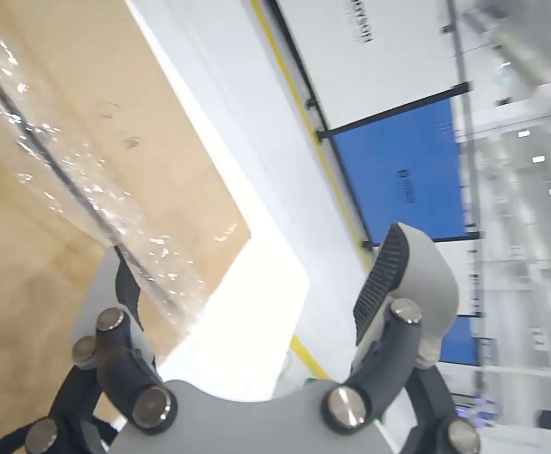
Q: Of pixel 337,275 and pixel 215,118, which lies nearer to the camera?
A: Pixel 215,118.
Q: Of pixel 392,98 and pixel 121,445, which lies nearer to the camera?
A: Pixel 121,445.
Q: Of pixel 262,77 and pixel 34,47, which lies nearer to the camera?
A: Pixel 34,47.
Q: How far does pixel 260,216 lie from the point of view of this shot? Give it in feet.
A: Around 1.8 feet.
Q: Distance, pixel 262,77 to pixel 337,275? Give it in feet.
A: Around 5.9 feet.
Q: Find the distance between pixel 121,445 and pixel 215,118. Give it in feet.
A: Around 4.9 feet.
